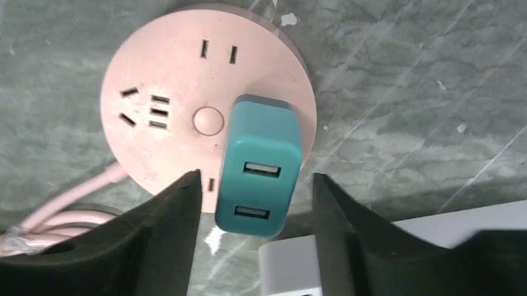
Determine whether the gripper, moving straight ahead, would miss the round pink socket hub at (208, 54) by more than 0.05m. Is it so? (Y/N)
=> N
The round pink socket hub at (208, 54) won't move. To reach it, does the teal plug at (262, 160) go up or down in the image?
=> up
